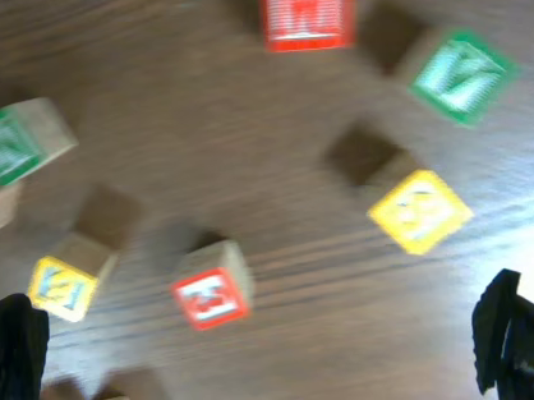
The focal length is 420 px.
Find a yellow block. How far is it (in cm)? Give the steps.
Position in the image: (419, 214)
Edge pixels: (393, 238), (448, 187)
Size in pixels = sqrt((448 - 393)**2 + (238 - 187)**2) = 75 px
Actual size ~ 3.3 cm
Depth = focal length * actual size / size in pixels = 420 * 3.3 / 75 = 18.5 cm
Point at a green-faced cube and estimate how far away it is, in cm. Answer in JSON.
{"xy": [456, 73], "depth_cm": 16.4}
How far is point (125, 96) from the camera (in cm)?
21.1
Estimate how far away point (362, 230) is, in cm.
22.1
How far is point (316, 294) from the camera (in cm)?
23.5
